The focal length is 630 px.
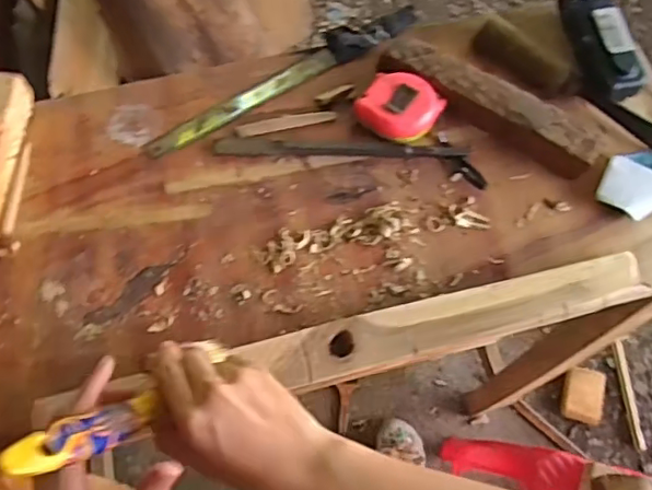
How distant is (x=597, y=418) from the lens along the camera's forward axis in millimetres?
1364

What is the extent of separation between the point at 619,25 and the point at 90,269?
20.99 inches

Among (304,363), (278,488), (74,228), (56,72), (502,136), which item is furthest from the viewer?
(56,72)

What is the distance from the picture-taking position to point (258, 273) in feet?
1.79

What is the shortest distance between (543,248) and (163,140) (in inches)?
14.36

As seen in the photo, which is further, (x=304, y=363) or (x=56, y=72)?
(x=56, y=72)

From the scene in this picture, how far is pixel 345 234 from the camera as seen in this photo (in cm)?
56.0

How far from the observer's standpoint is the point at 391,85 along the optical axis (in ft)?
1.94

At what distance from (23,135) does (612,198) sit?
540 millimetres

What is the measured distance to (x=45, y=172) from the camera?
0.58 meters

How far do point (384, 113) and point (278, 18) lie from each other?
1.02 meters

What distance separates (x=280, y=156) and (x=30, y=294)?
24.7cm

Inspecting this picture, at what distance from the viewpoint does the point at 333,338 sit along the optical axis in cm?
50.5

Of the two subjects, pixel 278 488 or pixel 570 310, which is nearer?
pixel 278 488

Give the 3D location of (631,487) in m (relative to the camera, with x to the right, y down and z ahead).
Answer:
(0.386, 0.306, 0.798)

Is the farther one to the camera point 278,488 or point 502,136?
point 502,136

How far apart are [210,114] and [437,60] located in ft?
0.73

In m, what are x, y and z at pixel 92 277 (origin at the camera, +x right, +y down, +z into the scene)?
(-0.200, 0.028, 0.541)

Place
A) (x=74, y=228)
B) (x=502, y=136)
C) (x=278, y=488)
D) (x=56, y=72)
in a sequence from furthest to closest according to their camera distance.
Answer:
(x=56, y=72), (x=502, y=136), (x=74, y=228), (x=278, y=488)

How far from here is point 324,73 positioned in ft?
2.07

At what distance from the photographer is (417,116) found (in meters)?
0.58

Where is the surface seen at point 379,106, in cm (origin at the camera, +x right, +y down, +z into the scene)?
(4.9, -12.7, 58.0)

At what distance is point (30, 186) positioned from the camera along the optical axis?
1.870 ft
